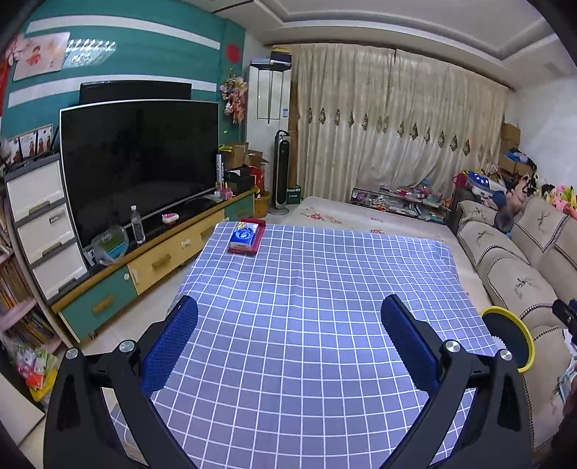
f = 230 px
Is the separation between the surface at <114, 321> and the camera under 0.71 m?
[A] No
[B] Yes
A
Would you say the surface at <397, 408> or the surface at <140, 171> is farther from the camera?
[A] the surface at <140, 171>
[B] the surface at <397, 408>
A
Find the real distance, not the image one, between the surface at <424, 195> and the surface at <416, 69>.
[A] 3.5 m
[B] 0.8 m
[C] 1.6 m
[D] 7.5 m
C
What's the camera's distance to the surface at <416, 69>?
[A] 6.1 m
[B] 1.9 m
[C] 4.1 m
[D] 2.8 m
B
